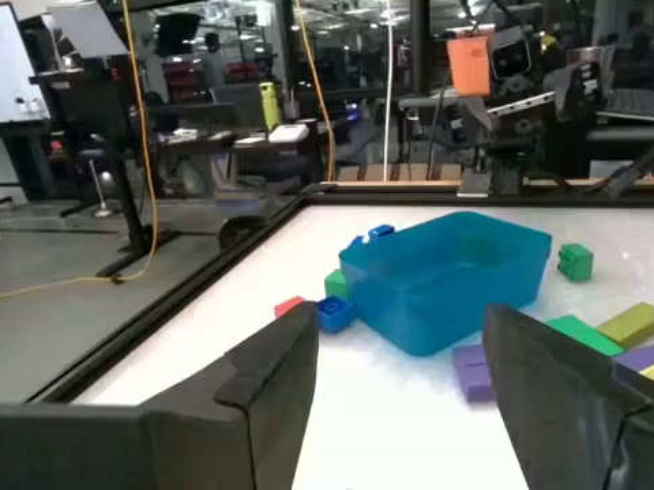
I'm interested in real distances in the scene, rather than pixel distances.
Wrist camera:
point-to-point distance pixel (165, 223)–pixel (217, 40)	1.5 metres
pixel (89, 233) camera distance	3.8 metres
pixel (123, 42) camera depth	2.4 metres
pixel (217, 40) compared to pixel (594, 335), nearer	pixel (594, 335)
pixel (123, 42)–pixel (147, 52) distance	1.0 metres
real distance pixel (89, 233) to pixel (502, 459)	4.1 metres
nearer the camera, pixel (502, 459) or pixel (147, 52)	pixel (502, 459)
